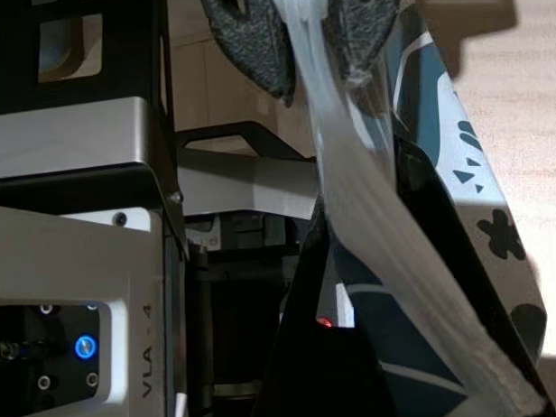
Q1. Along the optical axis, what's the offset from the surface at column 9, row 282 to the surface at column 185, row 288? [millimetres] A rough figure will do.
A1. 200 mm

Q2. Camera distance of the surface at column 11, row 264? [millimetres] A rough figure will do.
A2. 286 mm

Q3. How far does the camera sit from the surface at column 147, row 168? [millimetres] A rough figure will do.
A3. 437 mm

